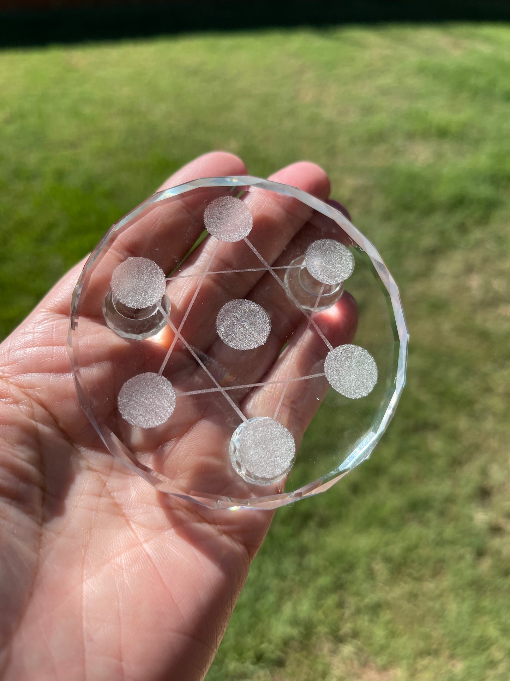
- How far back from the lens is the clear glass disc?
(A) 0.133 meters (B) 0.207 meters
- (B)
- Give me the width of the clear glass disc, please.
(A) 0.058 meters (B) 0.097 meters (C) 0.035 meters (D) 0.021 meters
- (B)
